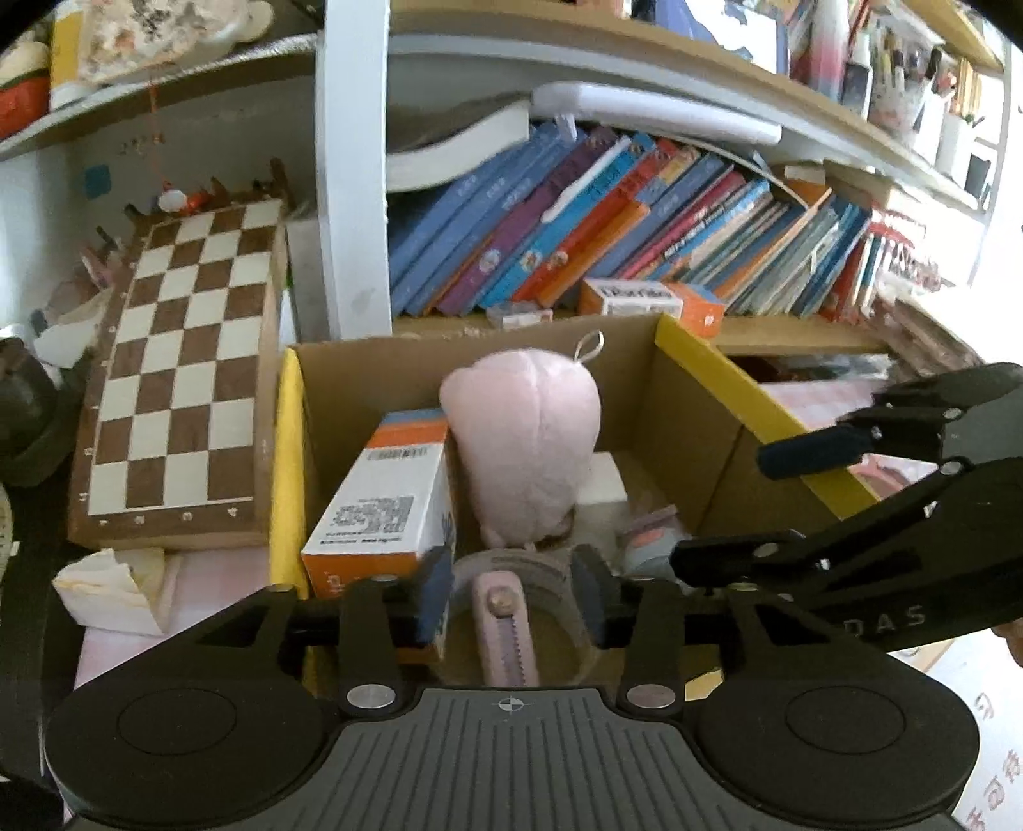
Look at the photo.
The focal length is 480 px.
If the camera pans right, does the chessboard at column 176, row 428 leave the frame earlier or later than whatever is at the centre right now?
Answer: earlier
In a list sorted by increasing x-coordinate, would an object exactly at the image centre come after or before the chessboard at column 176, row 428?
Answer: after
